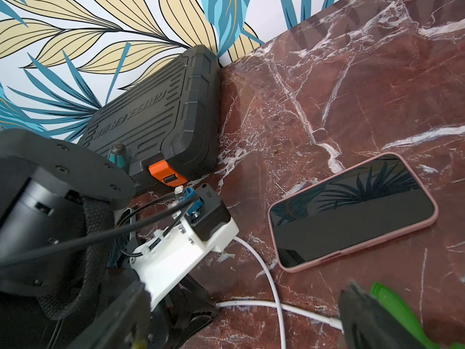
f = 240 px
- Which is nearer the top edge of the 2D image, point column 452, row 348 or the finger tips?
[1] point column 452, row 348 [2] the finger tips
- 2
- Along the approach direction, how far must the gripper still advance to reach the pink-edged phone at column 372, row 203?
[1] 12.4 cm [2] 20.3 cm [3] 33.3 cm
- 1
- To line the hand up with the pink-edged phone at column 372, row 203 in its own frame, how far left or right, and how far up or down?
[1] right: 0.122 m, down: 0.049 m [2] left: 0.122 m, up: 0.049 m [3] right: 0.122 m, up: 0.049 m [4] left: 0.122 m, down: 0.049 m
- 1
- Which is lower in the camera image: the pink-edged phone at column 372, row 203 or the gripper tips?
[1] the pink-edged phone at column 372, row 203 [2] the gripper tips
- 2
